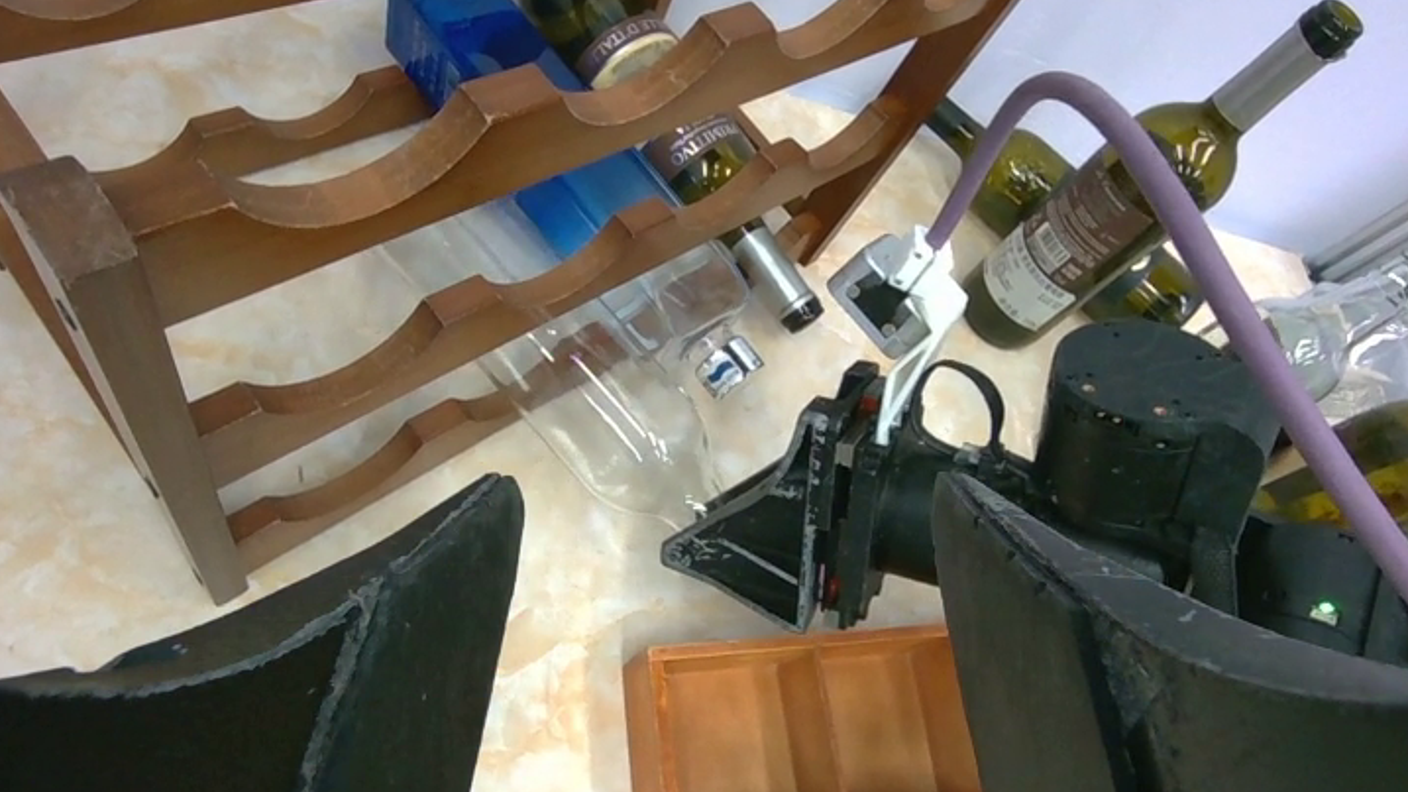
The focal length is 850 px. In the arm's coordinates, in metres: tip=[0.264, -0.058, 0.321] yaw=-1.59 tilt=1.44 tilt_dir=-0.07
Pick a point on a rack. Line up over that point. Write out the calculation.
Rack: at (130, 246)
Where the gripper would land: (493, 752)
Gap right in the image ≈ -0.118 m
Gap up in the image ≈ 0.055 m
Image right, in the arm's axes = (cos(yaw), sin(yaw)) = (cos(-1.59), sin(-1.59)) = (-0.019, -1.000)
Image up, in the arm's axes = (-sin(yaw), cos(yaw)) = (1.000, -0.019)
Move = gap right · image right + gap up · image up = -0.118 · (-0.019, -1.000) + 0.055 · (1.000, -0.019) = (0.057, 0.117) m
Target = tip + move = (0.264, -0.058) + (0.057, 0.117) = (0.321, 0.059) m
Distance to move = √(0.057² + 0.117²) = 0.130 m
Lined up before the move (within 0.02 m)? 0.130 ≥ 0.02, so no
